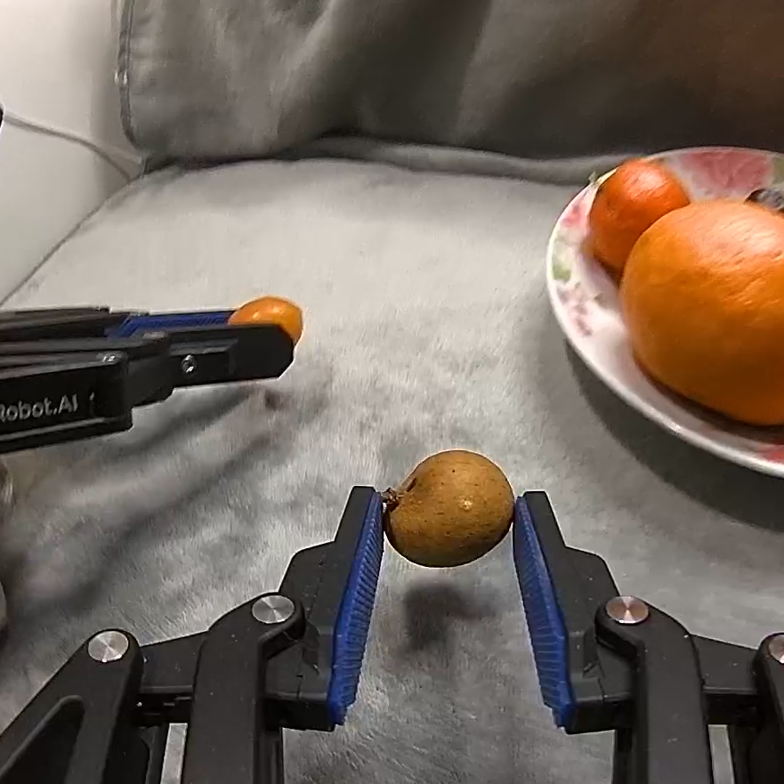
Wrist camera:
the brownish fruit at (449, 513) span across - 2.9 centimetres
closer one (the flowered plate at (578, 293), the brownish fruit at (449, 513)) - the brownish fruit
